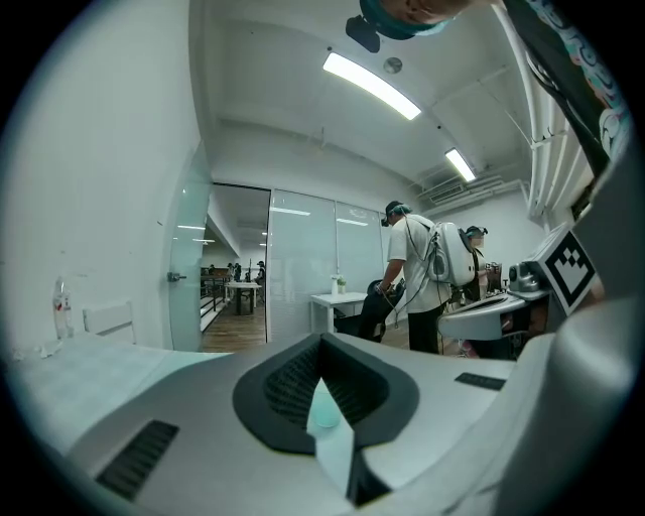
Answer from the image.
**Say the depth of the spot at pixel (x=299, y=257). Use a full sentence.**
The range from the camera to the spot at pixel (x=299, y=257) is 7.2ft.

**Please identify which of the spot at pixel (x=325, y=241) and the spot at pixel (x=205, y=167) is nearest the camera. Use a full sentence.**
Between the spot at pixel (x=325, y=241) and the spot at pixel (x=205, y=167), the one more in the foreground is the spot at pixel (x=205, y=167).

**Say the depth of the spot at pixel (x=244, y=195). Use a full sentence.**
Looking through the camera, the spot at pixel (x=244, y=195) is about 7.2ft away.

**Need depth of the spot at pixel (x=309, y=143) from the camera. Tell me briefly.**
The spot at pixel (x=309, y=143) sits 7.9ft from the camera.

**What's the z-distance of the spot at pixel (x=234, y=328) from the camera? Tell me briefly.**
The depth of the spot at pixel (x=234, y=328) is 8.3ft.

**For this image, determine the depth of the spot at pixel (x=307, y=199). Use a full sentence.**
The camera sees the spot at pixel (x=307, y=199) at a depth of 7.7ft.

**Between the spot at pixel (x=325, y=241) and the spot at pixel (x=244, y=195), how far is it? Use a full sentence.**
Measured in 3D, the distance from the spot at pixel (x=244, y=195) to the spot at pixel (x=325, y=241) is 5.0ft.

